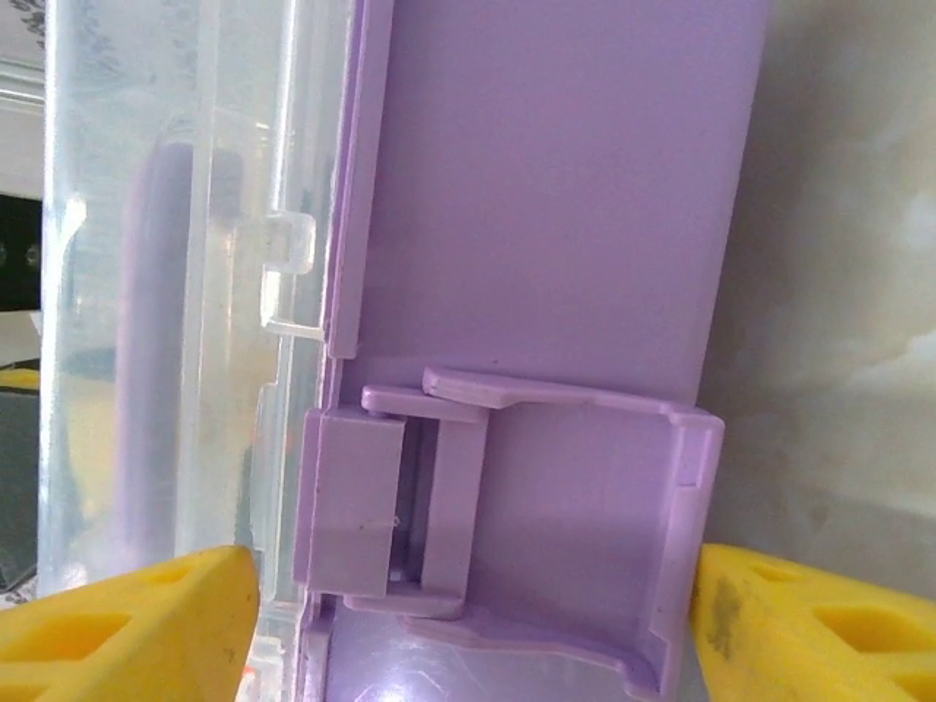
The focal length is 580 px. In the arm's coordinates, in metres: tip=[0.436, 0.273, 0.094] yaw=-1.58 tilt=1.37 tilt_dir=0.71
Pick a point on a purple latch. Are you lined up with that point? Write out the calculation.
Purple latch: at (439, 497)
Going straight down, the gripper lands at: (472, 574)
Gap right in the image ≈ 0.012 m (measured in the arm's xy plane; from this camera angle, the point appears left of the landing spot)
Gap up in the image ≈ 0.010 m
Image right, in the arm's axes = (cos(yaw), sin(yaw)) = (cos(-1.58), sin(-1.58)) = (-0.009, -1.000)
Image up, in the arm's axes = (-sin(yaw), cos(yaw)) = (1.000, -0.009)
Move = gap right × image right + gap up × image up = 0.012 × (-0.009, -1.000) + 0.010 × (1.000, -0.009) = (0.010, -0.012) m
Target = tip + move = (0.436, 0.273) + (0.010, -0.012) = (0.446, 0.261) m
Length of the move = √(0.010² + (-0.012)²) = 0.016 m
Lined up (within 0.02 m)? 0.016 < 0.02, so yes
